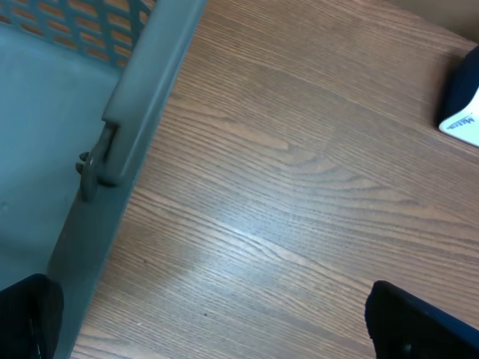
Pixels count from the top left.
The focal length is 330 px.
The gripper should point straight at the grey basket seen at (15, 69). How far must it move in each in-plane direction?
left 9.1 in; up 0.9 in

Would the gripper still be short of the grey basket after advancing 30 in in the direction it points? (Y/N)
N

